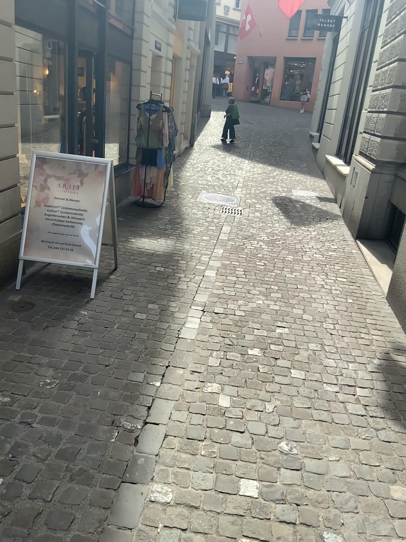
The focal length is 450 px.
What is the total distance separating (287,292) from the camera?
4238mm

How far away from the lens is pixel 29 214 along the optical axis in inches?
146

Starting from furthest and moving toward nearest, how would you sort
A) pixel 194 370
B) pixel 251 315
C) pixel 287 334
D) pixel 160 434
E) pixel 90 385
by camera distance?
pixel 251 315, pixel 287 334, pixel 194 370, pixel 90 385, pixel 160 434

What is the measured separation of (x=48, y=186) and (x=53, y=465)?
8.00 ft

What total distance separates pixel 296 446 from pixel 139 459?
2.55 ft

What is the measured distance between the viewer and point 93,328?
3209 millimetres

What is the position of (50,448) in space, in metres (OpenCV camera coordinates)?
(-0.69, 0.84, 2.06)

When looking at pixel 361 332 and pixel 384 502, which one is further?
pixel 361 332

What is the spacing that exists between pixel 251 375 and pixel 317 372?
45 cm

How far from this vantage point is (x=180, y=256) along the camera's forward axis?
4.84 m

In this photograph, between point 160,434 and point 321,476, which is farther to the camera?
point 160,434

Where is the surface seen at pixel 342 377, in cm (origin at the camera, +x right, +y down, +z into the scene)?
(91, 73, 292)

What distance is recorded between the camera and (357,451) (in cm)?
226

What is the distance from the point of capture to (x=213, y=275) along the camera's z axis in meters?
4.41

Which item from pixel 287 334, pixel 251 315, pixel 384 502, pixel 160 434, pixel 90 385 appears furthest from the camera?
pixel 251 315

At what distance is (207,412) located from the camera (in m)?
2.44

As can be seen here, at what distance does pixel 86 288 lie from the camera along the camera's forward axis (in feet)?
12.6

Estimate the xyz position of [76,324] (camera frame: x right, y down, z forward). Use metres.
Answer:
(-0.91, 0.42, 3.23)

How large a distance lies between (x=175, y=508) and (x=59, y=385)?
3.39 ft

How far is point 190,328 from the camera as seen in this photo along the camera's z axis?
3.38 meters

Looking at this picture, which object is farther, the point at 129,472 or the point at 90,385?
the point at 90,385

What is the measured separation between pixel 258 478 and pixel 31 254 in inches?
102

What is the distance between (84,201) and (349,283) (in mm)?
2807
